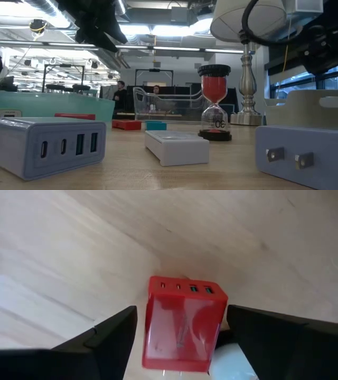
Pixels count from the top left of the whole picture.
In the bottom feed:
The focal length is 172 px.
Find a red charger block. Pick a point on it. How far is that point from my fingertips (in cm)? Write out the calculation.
Where the fingertips would meet: at (184, 313), depth ≈ 10.9 cm
Red charger block: at (181, 324), depth ≈ 9.7 cm
Ahead = object depth - fingertip depth = 9.7 - 10.9 = -1.2 cm
Right of the fingertips ≈ -0.3 cm
Down from the fingertips ≈ 0.4 cm
Total distance = √(ahead² + right² + down²) = √((-1.2)² + (-0.3)² + 0.4²) = 1.3 cm
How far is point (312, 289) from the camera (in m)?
0.12
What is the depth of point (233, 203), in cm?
10.0
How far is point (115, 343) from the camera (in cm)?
7.3
